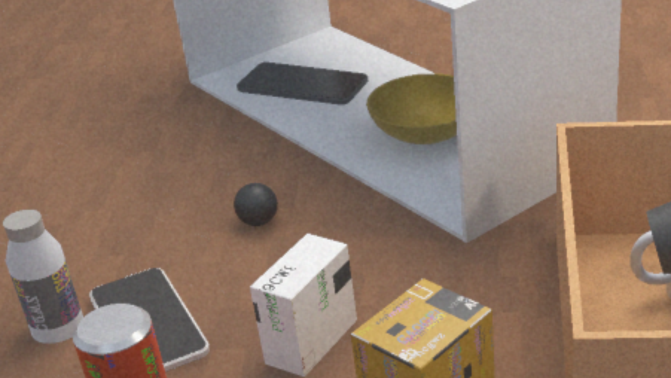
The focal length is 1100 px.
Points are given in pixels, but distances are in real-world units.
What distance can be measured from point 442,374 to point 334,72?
68.2cm

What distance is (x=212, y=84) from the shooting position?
4.514 ft

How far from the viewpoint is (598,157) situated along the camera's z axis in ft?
3.208

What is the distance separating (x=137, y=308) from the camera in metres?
0.784

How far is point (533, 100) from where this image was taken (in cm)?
102.2

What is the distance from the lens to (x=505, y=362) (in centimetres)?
88.9

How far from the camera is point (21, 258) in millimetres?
940

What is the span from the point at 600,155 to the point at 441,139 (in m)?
0.231

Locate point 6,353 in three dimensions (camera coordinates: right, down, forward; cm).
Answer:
(-28.1, 14.2, 97.7)

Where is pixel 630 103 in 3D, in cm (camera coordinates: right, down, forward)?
(33.7, -9.9, 123.9)

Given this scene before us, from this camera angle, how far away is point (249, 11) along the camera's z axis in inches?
55.27

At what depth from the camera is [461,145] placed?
0.984 metres
